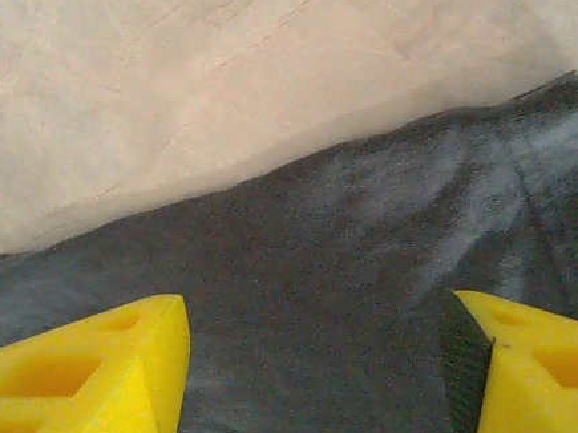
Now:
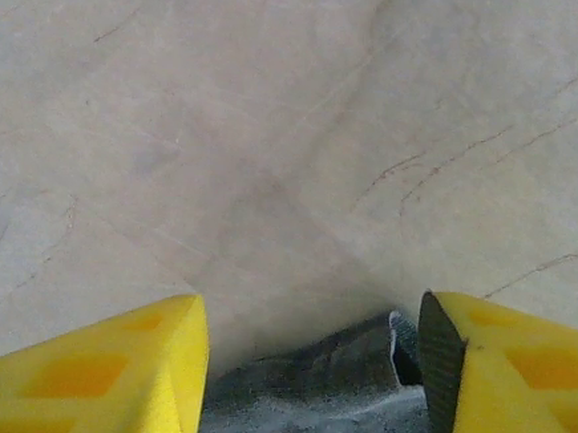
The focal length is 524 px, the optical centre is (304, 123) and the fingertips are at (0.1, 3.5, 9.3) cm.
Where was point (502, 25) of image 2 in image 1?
out of view
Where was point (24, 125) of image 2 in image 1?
out of view
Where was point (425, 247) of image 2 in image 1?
out of view
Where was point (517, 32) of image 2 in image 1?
out of view
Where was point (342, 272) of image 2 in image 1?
[534, 47]
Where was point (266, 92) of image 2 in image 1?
out of view
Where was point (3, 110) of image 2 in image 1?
out of view
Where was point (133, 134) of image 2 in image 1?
out of view
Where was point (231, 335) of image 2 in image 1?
[423, 100]
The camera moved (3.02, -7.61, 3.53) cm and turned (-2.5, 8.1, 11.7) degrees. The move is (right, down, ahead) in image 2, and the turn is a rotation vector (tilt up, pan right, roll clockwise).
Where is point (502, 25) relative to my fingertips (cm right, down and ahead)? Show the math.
Same point in image 1: out of view, so can't triangulate
Depth: about 10.1 cm
Right of the camera = (x - centre x) * depth / focal length = (502 - 304) * 10.1 / 524 = 3.8 cm
Down from the camera = (y - centre y) * depth / focal length = (25 - 123) * 10.1 / 524 = -1.9 cm
Offset = (right, down, depth) - fingertips = (3.8, -1.9, 10.1) - (0.1, 3.5, 9.3) = (3.7, -5.4, 0.8) cm
Between the fingers? no
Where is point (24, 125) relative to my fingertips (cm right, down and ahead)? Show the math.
Same point in image 1: out of view, so can't triangulate
Depth: about 13.4 cm
Right of the camera = (x - centre x) * depth / focal length = (24 - 304) * 13.4 / 524 = -7.2 cm
Down from the camera = (y - centre y) * depth / focal length = (125 - 123) * 13.4 / 524 = 0.1 cm
Offset = (right, down, depth) - fingertips = (-7.2, 0.1, 13.4) - (0.1, 3.5, 9.3) = (-7.3, -3.4, 4.1) cm
Between the fingers? no
